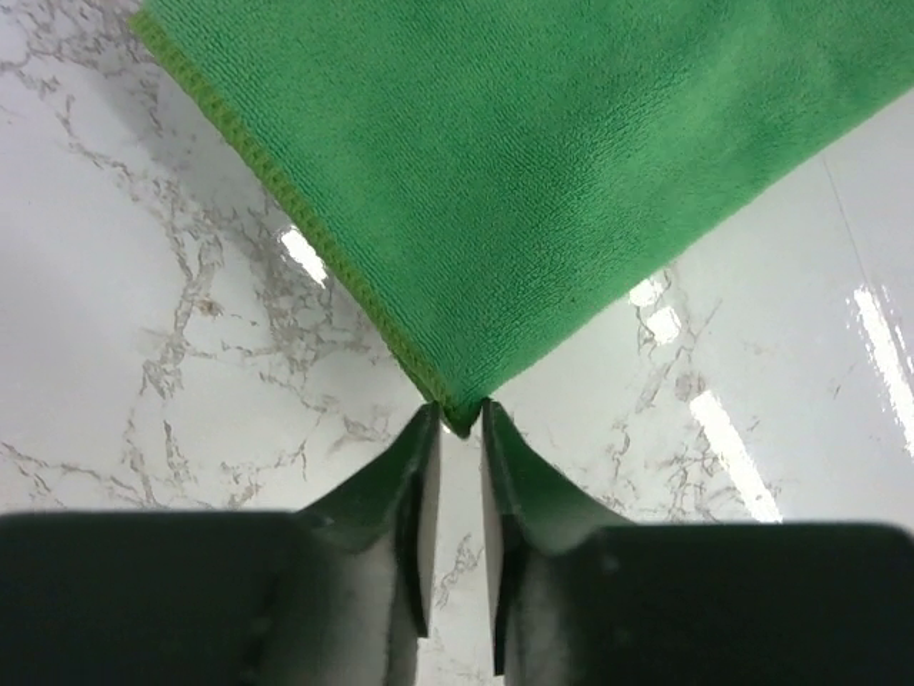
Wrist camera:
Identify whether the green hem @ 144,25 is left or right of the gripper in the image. left
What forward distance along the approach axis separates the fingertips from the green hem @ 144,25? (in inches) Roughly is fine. 3 in
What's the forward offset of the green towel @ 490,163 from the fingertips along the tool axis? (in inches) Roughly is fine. 2 in
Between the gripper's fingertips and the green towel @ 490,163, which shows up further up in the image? the green towel @ 490,163
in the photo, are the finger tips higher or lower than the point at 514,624 higher
